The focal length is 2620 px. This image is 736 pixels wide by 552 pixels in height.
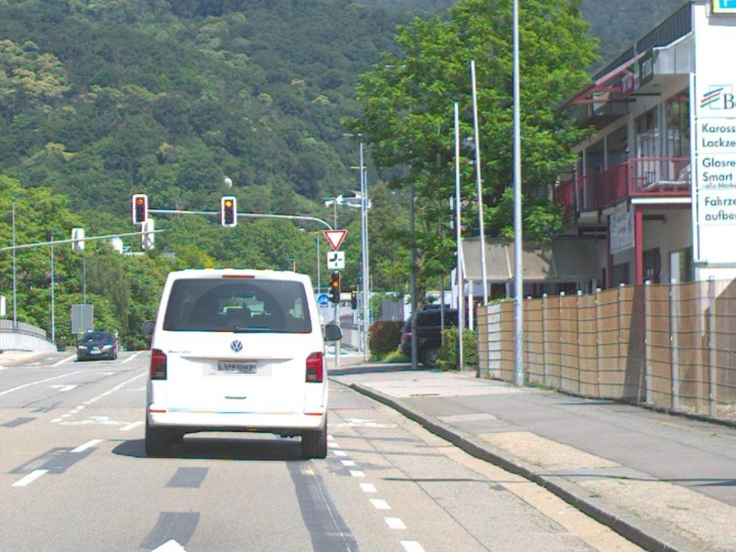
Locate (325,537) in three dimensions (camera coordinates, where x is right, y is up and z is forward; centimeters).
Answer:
(-31, -188, 1897)

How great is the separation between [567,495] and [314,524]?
303 centimetres

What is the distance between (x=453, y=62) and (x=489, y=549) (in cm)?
5439

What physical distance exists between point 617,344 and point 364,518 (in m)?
20.8

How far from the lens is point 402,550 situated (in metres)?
18.0

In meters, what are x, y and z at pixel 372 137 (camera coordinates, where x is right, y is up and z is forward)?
(0.12, 3.89, 73.92)

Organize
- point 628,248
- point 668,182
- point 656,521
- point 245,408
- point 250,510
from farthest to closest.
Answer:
1. point 628,248
2. point 668,182
3. point 245,408
4. point 250,510
5. point 656,521

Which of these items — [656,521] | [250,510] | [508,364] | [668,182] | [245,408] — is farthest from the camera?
[668,182]

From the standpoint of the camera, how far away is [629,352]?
39.5 metres

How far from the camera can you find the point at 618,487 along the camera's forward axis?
74.9 feet

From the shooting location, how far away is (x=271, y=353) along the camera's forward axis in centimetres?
2618

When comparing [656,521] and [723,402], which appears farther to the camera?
[723,402]

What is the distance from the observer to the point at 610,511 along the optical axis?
2048 centimetres

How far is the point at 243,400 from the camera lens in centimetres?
2612

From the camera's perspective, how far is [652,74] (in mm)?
69596

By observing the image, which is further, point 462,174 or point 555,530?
point 462,174

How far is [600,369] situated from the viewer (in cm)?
4339

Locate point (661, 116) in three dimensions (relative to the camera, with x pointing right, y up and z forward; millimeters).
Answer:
(8221, 4451, 73586)

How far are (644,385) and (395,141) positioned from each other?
36466mm

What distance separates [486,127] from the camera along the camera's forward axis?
7214 centimetres

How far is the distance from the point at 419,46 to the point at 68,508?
52.4 meters

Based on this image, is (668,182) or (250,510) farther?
(668,182)

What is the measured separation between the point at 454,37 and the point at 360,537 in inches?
2153
